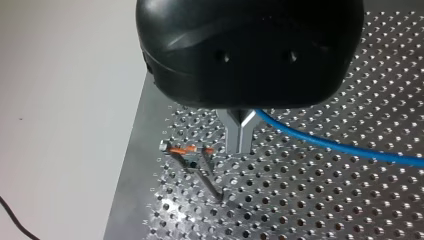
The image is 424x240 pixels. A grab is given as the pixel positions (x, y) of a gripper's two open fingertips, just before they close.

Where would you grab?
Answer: [[173, 179], [198, 139]]

